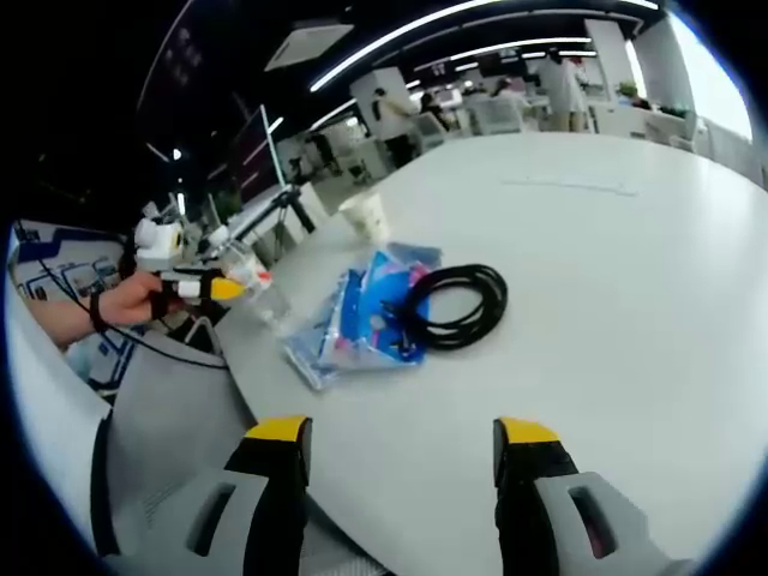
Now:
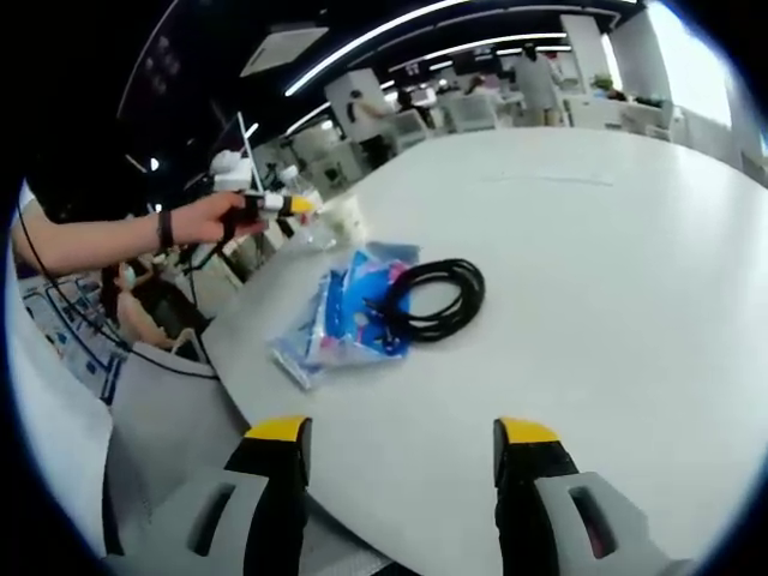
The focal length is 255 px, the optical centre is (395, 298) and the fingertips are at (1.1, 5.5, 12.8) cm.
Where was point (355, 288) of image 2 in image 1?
[374, 290]
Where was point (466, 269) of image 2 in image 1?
[489, 276]
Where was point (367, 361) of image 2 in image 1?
[382, 366]
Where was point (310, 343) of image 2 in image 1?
[323, 344]
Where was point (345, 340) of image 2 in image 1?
[359, 343]
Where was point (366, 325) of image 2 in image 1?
[383, 329]
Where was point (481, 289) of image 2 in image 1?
[503, 298]
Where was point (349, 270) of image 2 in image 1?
[369, 270]
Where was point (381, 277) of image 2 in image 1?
[401, 280]
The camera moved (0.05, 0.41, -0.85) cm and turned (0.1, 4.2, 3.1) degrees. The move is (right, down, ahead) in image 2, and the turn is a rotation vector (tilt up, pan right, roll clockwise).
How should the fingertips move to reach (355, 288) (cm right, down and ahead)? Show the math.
Match in image 1: (374, 290)
Lens distortion: small
Without the rotation = (374, 290) rotated by (-0.1, -4.2, -3.1) degrees = (355, 292)
Disparity in y = 292 - 288 = 4 px, too small to triangulate
Estimated depth ~ 27.5 cm
Right of the camera = (x - centre x) * depth / focal length = (355 - 395) * 27.5 / 255 = -4.3 cm
Down from the camera = (y - centre y) * depth / focal length = (288 - 298) * 27.5 / 255 = -1.1 cm
Offset = (right, down, depth) - fingertips = (-4.3, -1.1, 27.5) - (1.1, 5.5, 12.8) = (-5.4, -6.6, 14.7) cm
Is that point where the fingertips would close? no
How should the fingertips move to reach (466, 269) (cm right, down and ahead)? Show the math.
Match in image 1: (489, 276)
Lens distortion: small
Without the rotation = (489, 276) rotated by (-0.1, -4.2, -3.1) degrees = (467, 273)
Disparity in y = 273 - 269 = 4 px, too small to triangulate
Estimated depth ~ 27.0 cm
Right of the camera ~ 7.8 cm
Down from the camera ~ -3.2 cm
Offset = (right, down, depth) - fingertips = (7.8, -3.2, 27.0) - (1.1, 5.5, 12.8) = (6.7, -8.7, 14.2) cm
Is that point where the fingertips would close? no
